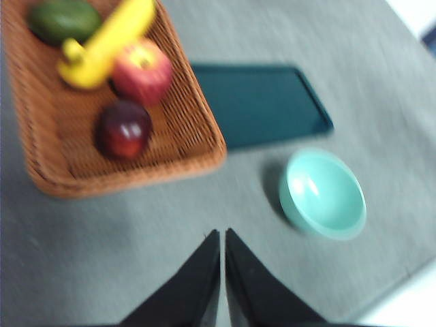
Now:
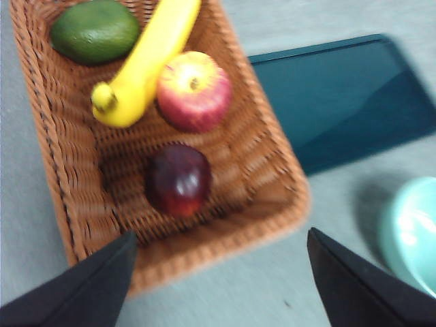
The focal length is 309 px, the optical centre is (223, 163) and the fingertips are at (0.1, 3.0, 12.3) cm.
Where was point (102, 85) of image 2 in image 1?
[72, 43]
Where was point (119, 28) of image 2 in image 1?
[86, 18]
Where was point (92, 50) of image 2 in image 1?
[61, 31]
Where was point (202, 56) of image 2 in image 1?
[152, 45]
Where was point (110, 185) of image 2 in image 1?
[64, 136]
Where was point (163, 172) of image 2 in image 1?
[113, 116]
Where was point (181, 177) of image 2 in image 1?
[128, 123]
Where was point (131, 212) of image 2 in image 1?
[80, 158]
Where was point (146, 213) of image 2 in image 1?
[93, 159]
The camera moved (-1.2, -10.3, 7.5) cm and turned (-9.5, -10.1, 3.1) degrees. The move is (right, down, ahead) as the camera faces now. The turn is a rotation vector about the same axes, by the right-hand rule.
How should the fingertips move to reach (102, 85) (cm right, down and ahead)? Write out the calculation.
Same point in image 1: (72, 43)
Lens distortion: small
Without the rotation = (72, 43) rotated by (9.5, 10.1, -3.1) degrees = (119, -2)
Shift in y = -2 - 85 = -87 px
Pixels from centre = -2 - 163 = -165 px
Depth = (focal length * move down - pixels from centre * move ahead) / shift = (309 * (-10.3) - (-165) * 7.5) / (-87) = (-3182.7 - (-1237.5)) / (-87) = -1945.2 / (-87) = 22.4 cm
Right of the camera = (x - centre x) * depth / focal length = (102 - 223) * 22.4 / 309 = -8.8 cm
Down from the camera = (y - centre y) * depth / focal length = (85 - 163) * 22.4 / 309 = -5.7 cm
Offset = (right, down, depth) - fingertips = (-8.8, -5.7, 22.4) - (0.1, 3.0, 12.3) = (-8.9, -8.7, 10.1) cm
Between the fingers? no
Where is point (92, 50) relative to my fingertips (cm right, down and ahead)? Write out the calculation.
Same point in image 1: (61, 31)
Lens distortion: small
Without the rotation = (61, 31) rotated by (9.5, 10.1, -3.1) degrees = (107, -13)
Shift in y = -13 - 50 = -63 px
Pixels from centre = -13 - 163 = -176 px
Depth = (focal length * move down - pixels from centre * move ahead) / shift = (309 * (-10.3) - (-176) * 7.5) / (-63) = (-3182.7 - (-1320)) / (-63) = -1862.7 / (-63) = 29.6 cm
Right of the camera = (x - centre x) * depth / focal length = (92 - 223) * 29.6 / 309 = -12.5 cm
Down from the camera = (y - centre y) * depth / focal length = (50 - 163) * 29.6 / 309 = -10.8 cm
Offset = (right, down, depth) - fingertips = (-12.5, -10.8, 29.6) - (0.1, 3.0, 12.3) = (-12.6, -13.8, 17.3) cm
Between the fingers? no
